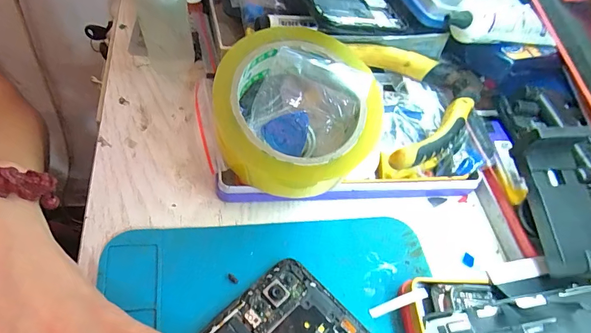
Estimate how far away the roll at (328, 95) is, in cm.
23.8
